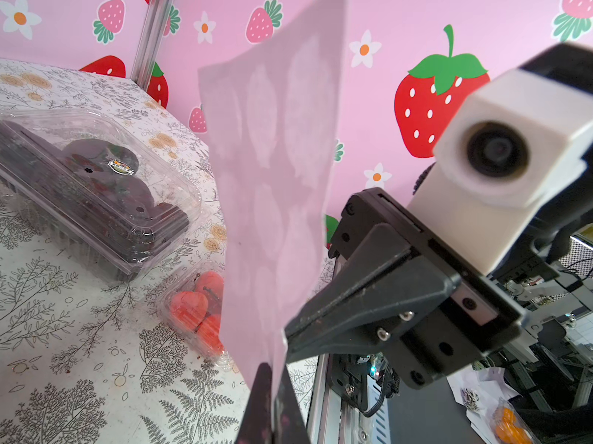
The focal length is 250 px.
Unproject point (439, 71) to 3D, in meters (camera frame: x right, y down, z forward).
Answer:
(0.277, -0.275, 0.524)

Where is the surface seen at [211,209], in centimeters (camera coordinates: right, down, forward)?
(-16.2, -2.2, 45.6)

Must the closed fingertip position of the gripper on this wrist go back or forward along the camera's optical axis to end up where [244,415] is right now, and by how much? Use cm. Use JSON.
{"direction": "back", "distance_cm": 2.8}

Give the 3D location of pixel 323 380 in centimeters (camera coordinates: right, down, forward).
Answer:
(3.5, 20.4, 33.9)

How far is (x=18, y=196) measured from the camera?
0.755 feet

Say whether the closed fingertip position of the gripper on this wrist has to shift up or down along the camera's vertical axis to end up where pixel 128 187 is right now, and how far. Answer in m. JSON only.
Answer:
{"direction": "up", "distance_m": 0.089}

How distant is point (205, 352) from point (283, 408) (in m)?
0.216

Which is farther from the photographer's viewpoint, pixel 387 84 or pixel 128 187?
pixel 387 84

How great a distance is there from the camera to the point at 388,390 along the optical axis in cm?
39.8

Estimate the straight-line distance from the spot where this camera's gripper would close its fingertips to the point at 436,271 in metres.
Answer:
0.083

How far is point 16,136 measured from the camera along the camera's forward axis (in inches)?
8.38

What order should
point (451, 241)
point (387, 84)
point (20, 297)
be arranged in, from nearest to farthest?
point (451, 241) → point (20, 297) → point (387, 84)

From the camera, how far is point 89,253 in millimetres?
225

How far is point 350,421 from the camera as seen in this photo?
12.63 inches

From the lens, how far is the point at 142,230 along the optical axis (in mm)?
224

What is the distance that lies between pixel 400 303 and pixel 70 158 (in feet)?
1.019

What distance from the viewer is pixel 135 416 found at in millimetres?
194

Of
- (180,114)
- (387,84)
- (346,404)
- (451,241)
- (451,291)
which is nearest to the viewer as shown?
(451,291)

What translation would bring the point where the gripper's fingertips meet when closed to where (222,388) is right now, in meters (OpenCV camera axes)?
(-0.070, 0.112, 0.159)

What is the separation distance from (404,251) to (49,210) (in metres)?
0.296

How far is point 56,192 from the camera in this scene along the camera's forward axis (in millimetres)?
215

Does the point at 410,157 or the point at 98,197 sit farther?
the point at 410,157

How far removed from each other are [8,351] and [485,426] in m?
0.742

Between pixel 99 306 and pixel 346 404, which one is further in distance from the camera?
pixel 346 404

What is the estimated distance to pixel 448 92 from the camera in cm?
53.1

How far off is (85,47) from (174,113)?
0.717 ft

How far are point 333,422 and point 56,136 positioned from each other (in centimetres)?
43.6
